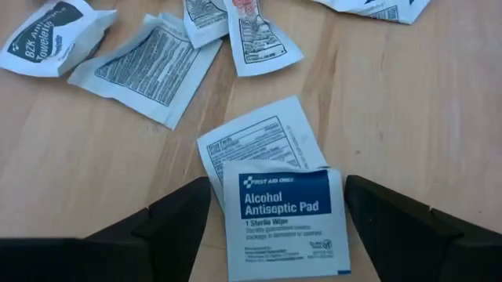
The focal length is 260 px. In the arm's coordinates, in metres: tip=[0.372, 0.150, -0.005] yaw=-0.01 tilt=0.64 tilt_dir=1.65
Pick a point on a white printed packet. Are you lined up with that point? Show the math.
White printed packet: at (205, 16)
Spot straight below the gripper: (278, 184)
Offset right in the image ≈ -0.035 m
Offset up in the image ≈ 0.080 m
Image right, in the arm's axes = (cos(yaw), sin(yaw)) = (cos(-0.01), sin(-0.01)) = (1.000, -0.010)
Image up, in the arm's axes = (-sin(yaw), cos(yaw)) = (0.010, 1.000)
Move = offset right × image right + offset up × image up = -0.035 × (1.000, -0.010) + 0.080 × (0.010, 1.000) = (-0.034, 0.080) m
Target = tip + move = (0.372, 0.150) + (-0.034, 0.080) = (0.338, 0.230) m
Distance to move = √((-0.034)² + 0.080²) = 0.087 m
Lined up (within 0.02 m)? 0.087 ≥ 0.02, so no
